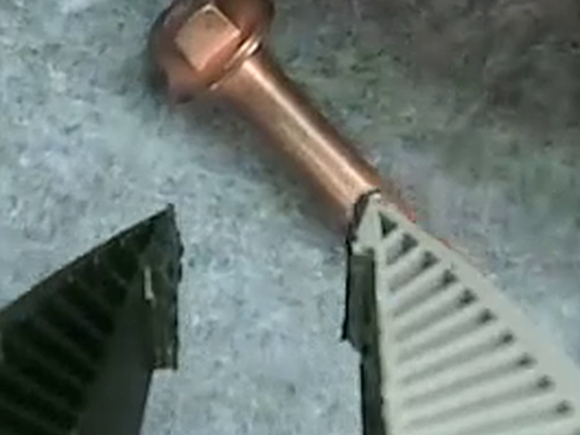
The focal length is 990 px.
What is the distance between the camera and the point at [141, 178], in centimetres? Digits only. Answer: 15.8
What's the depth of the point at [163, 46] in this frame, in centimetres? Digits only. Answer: 14.2
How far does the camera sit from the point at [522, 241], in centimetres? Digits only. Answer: 17.7
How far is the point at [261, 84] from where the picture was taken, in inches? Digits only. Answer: 5.8
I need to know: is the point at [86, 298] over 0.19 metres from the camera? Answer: No.
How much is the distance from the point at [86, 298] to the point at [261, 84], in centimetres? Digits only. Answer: 4.6
